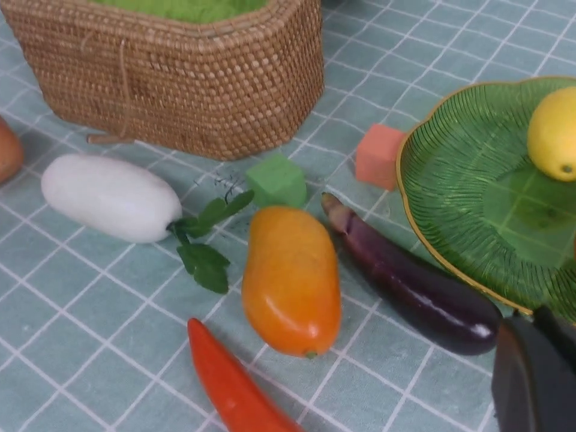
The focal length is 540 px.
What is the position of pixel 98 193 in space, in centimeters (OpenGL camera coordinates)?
(-14.2, 1.7, -42.1)

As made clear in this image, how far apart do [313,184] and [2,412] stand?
27.8 cm

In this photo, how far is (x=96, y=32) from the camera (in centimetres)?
43.8

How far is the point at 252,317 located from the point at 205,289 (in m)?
0.075

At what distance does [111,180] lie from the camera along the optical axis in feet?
1.386

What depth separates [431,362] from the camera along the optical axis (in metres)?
0.353

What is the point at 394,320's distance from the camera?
0.376 metres

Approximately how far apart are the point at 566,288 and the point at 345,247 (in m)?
0.158

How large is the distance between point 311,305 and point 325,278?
2.2 centimetres

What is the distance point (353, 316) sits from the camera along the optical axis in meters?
0.381

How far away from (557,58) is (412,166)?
0.240 metres

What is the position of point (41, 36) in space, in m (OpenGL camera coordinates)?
(-0.206, 0.150, -0.473)

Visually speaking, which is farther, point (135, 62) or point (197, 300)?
point (135, 62)

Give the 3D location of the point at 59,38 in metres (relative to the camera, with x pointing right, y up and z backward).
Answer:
(-0.187, 0.146, -0.464)

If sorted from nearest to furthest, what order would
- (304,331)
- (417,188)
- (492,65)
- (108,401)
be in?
(304,331)
(108,401)
(417,188)
(492,65)

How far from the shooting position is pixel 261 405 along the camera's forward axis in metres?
0.317

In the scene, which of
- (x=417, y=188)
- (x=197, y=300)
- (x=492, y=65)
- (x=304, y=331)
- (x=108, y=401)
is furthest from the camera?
(x=492, y=65)

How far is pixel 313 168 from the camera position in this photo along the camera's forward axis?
48.0 cm

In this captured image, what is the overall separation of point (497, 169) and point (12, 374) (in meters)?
0.400

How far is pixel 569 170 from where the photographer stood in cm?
41.2

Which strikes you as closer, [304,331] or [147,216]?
[304,331]

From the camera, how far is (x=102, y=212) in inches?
16.51
